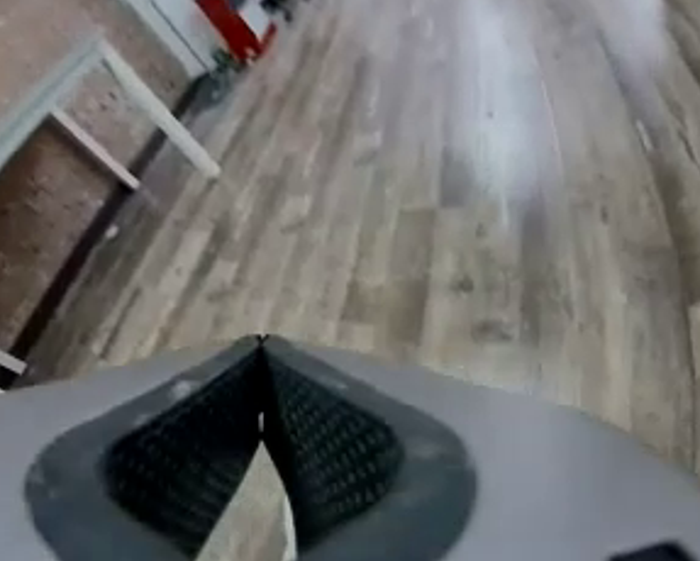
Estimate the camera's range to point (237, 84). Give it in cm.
188.8 cm.
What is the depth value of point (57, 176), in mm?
1416 mm.
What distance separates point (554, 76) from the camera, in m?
0.908 m.
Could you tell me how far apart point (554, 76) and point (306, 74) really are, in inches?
43.4 in.
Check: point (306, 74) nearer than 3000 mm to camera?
Yes.
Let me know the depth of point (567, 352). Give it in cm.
66.5 cm.
